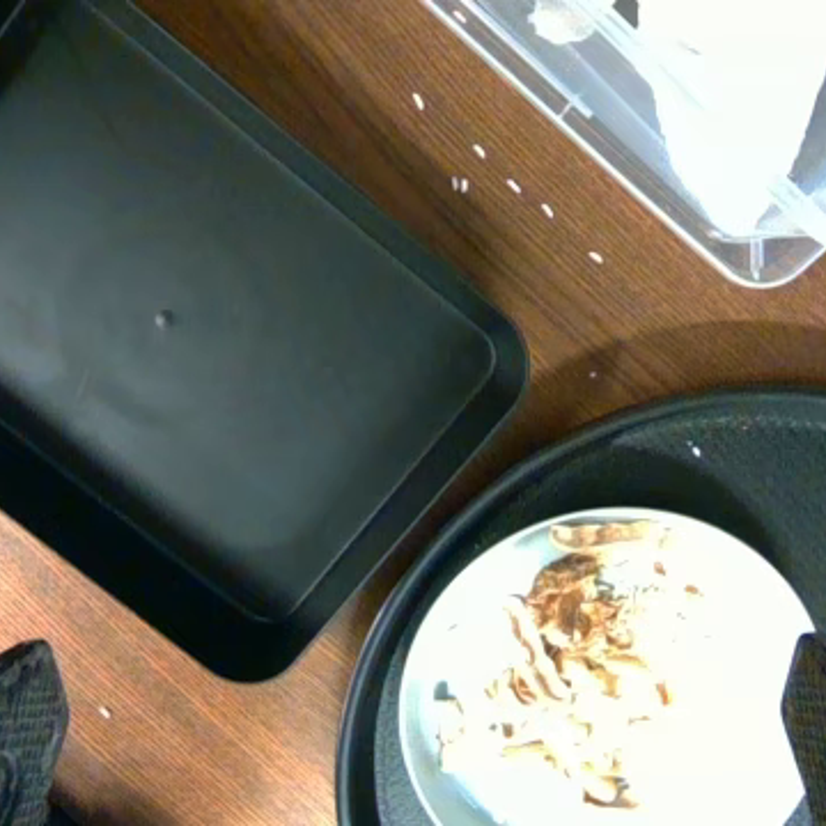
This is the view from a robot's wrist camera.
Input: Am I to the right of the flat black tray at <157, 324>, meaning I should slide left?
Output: yes
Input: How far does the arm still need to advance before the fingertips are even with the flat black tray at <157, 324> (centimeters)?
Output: The flat black tray at <157, 324> is 23.9 cm ahead.
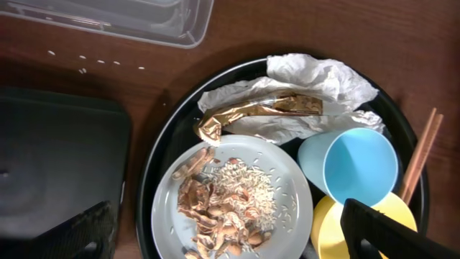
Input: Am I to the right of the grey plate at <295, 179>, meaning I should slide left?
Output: no
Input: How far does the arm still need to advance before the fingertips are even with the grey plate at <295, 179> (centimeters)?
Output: The grey plate at <295, 179> is 15.9 cm ahead.
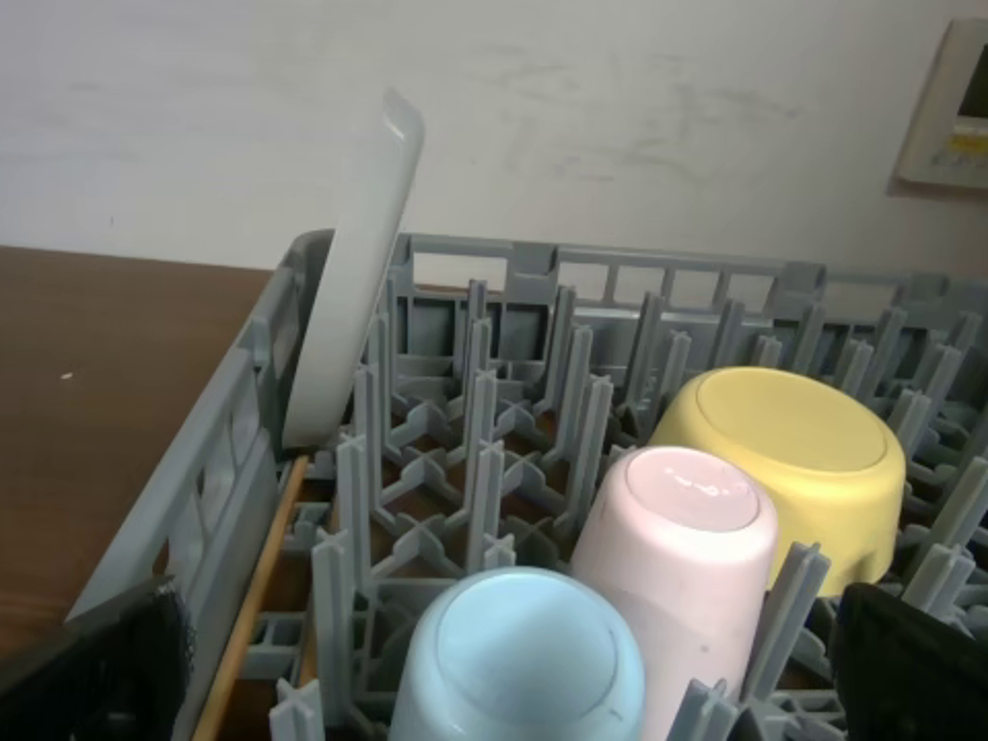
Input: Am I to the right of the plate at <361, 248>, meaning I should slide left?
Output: yes
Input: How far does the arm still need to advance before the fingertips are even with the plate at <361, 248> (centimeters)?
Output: The plate at <361, 248> is 19.3 cm ahead.
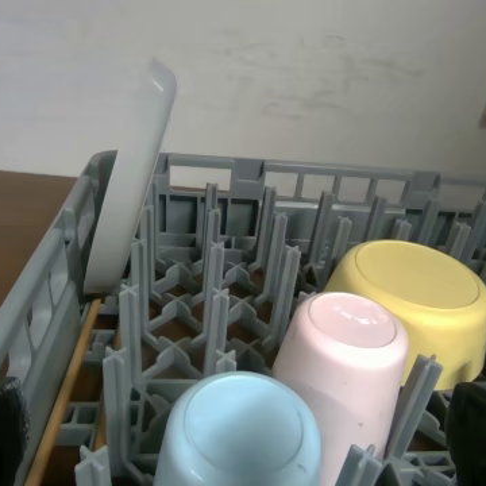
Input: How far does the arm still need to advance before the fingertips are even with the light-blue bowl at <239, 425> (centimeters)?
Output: The light-blue bowl at <239, 425> is 4.6 cm ahead.
